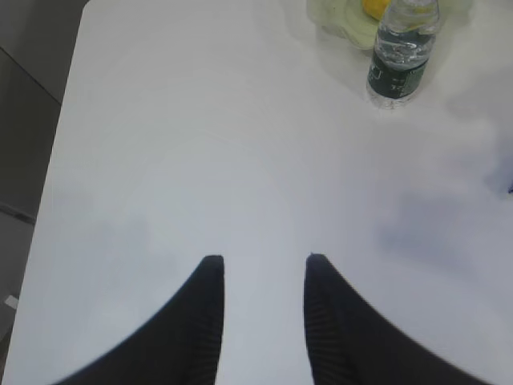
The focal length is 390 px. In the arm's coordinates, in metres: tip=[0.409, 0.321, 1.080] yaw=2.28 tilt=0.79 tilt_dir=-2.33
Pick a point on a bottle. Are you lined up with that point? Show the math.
Bottle: at (410, 22)
Spot straight below the gripper: (291, 333)
Error right in the picture ≈ 0.124 m
Error up in the picture ≈ 0.274 m
Picture right, in the arm's axes = (cos(yaw), sin(yaw)) = (cos(2.28), sin(2.28)) = (-0.651, 0.759)
Picture up, in the arm's axes = (-sin(yaw), cos(yaw)) = (-0.759, -0.651)
Move = error right × picture right + error up × picture up = 0.124 × (-0.651, 0.759) + 0.274 × (-0.759, -0.651) = (-0.289, -0.084) m
New position = tip + move = (0.409, 0.321) + (-0.289, -0.084) = (0.120, 0.237) m
Distance to move = √((-0.289)² + (-0.084)²) = 0.301 m
Lined up (within 0.02 m)? 0.301 ≥ 0.02, so no
